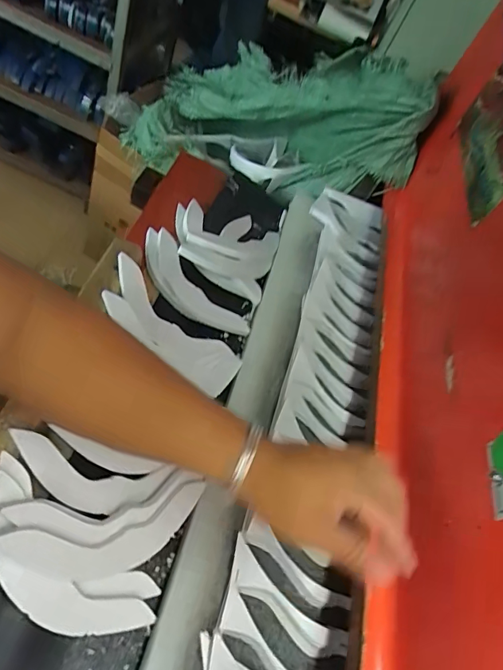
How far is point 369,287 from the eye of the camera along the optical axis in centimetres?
73.2

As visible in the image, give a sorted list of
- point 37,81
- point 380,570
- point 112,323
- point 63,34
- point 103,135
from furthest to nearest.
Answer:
point 37,81, point 103,135, point 63,34, point 112,323, point 380,570

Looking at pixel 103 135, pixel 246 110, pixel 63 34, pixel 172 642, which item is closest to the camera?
pixel 172 642

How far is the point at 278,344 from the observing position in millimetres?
613

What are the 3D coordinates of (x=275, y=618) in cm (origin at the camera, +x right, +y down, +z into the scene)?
(2.2, 26.9, 42.4)

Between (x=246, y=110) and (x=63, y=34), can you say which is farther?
(x=63, y=34)

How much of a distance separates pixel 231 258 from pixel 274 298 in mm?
88

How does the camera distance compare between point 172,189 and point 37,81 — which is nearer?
point 172,189

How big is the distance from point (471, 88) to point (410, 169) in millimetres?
187

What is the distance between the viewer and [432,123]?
0.773 metres

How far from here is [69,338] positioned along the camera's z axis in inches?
12.95

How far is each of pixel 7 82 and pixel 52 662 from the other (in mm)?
1742

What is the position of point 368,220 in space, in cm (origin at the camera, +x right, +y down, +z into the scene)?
(21.5, -21.0, 82.5)

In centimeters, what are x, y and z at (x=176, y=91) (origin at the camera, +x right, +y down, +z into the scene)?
(-14.1, -45.6, 84.1)

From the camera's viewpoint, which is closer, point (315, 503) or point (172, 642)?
point (315, 503)

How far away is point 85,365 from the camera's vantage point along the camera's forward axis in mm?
333

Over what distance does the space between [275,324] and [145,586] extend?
1.181 ft

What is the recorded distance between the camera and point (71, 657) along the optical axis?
0.382m

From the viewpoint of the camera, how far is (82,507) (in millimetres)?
425

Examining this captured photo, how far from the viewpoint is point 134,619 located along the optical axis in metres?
0.405

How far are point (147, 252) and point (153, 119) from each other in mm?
362

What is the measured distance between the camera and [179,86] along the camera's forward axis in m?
0.833

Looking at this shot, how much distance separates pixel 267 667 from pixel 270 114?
2.743ft
